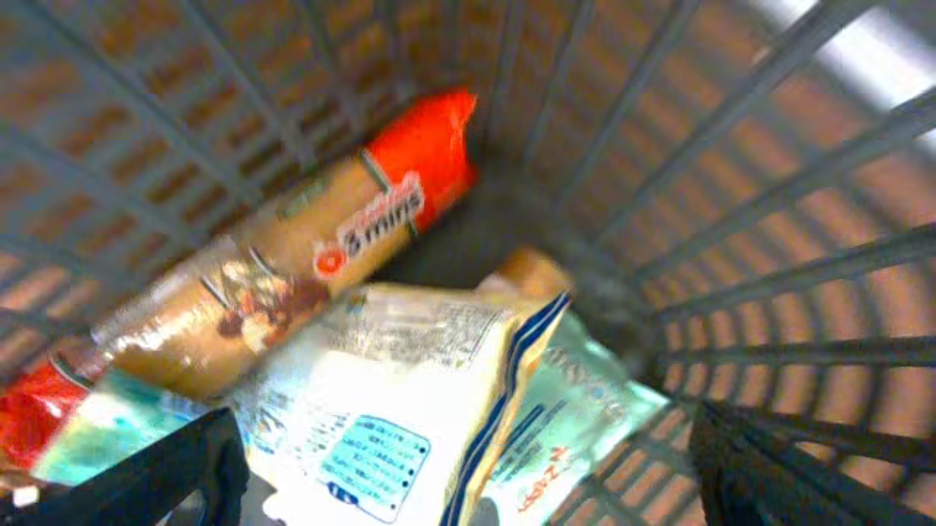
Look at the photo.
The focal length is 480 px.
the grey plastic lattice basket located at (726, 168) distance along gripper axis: 0.112 m
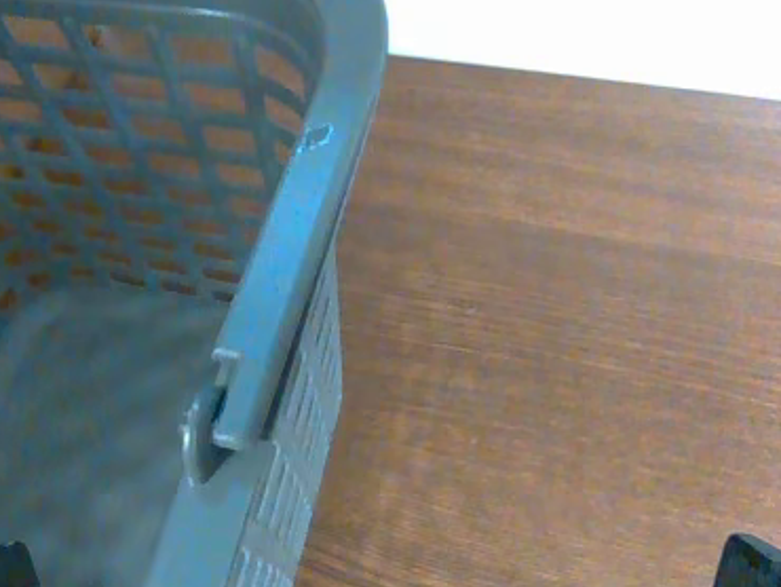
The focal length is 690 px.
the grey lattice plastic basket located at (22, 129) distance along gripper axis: 0.282 m
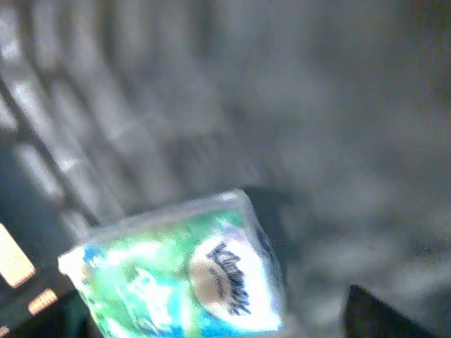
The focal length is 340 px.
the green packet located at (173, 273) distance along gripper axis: 0.023 m
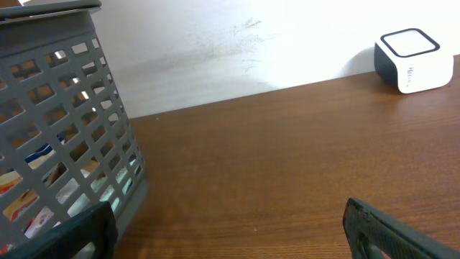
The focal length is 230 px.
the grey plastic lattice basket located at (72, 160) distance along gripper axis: 0.138 m
